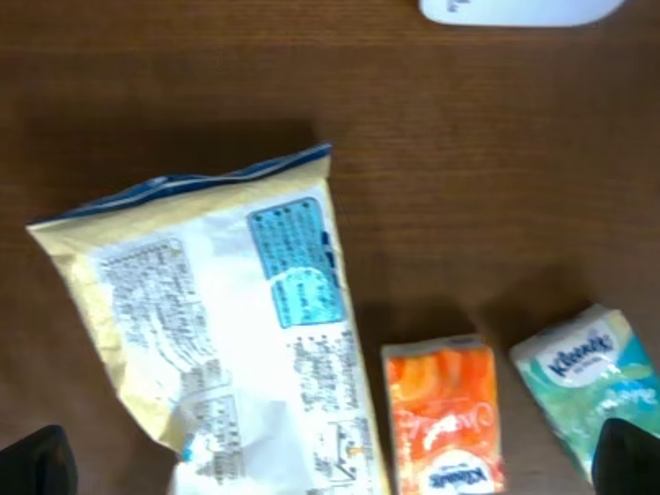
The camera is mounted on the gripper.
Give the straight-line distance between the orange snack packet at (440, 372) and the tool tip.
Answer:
~166mm
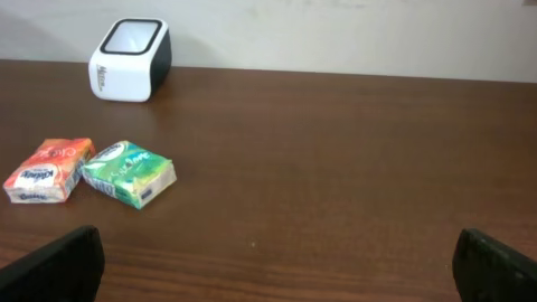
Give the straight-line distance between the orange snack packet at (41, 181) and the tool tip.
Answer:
~322mm
